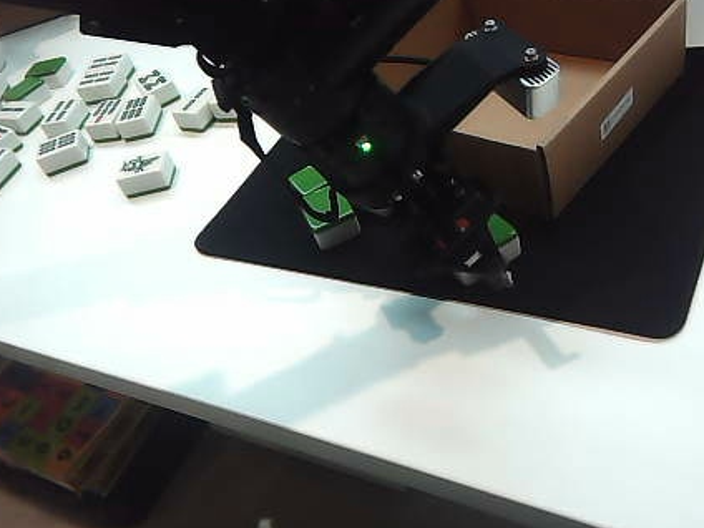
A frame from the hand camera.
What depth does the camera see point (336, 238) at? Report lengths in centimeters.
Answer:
54.4 cm
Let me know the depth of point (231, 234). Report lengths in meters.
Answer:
0.592 m
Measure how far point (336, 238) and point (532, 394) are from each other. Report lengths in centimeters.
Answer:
19.4 cm
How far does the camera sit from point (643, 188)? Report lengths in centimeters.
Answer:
49.8 cm
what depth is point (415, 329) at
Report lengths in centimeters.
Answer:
47.0 cm
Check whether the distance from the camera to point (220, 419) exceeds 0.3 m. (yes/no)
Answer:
Yes
